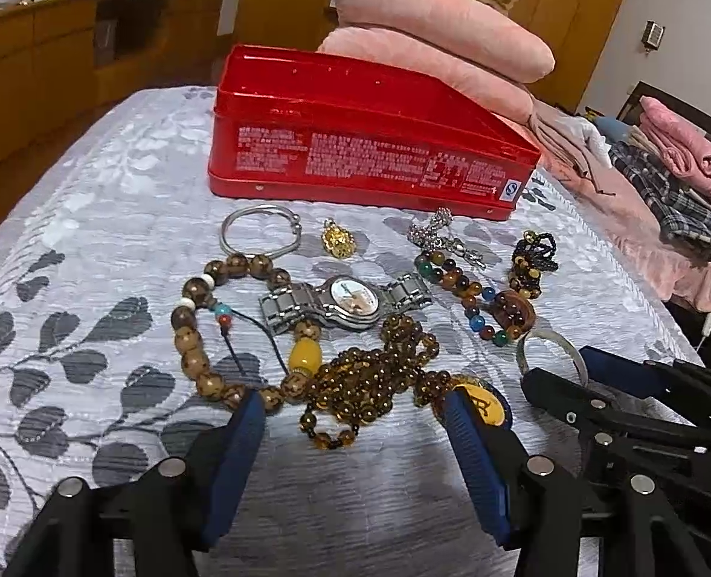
| the spot at pixel (170, 174) camera range | 22.7 cm |
| estimated depth of the spot at pixel (326, 72) | 37.4 cm |
| shallower of the spot at pixel (193, 130) and the spot at pixel (128, 81) | the spot at pixel (193, 130) |
| distance the spot at pixel (193, 130) to the spot at pixel (84, 410) | 26.4 cm |
